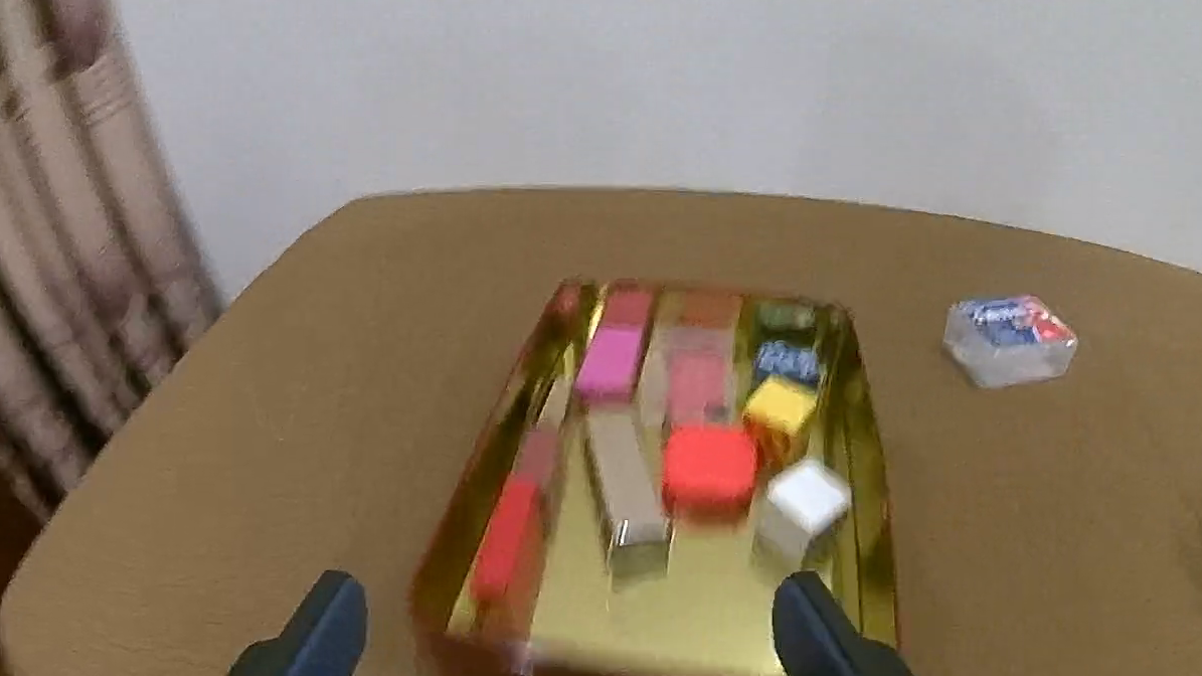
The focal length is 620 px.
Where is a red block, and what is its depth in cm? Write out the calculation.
Location: (710, 463)
Opposite edges: (662, 470), (756, 473)
Apparent size = √((756 - 662)² + (473 - 470)²) = 94 px
Real size ≈ 4.7 cm
Depth = focal length × real size / apparent size = 620 × 4.7 / 94 = 31.0 cm
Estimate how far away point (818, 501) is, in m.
0.259
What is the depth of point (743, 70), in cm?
49.7
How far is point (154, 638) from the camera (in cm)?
26.9
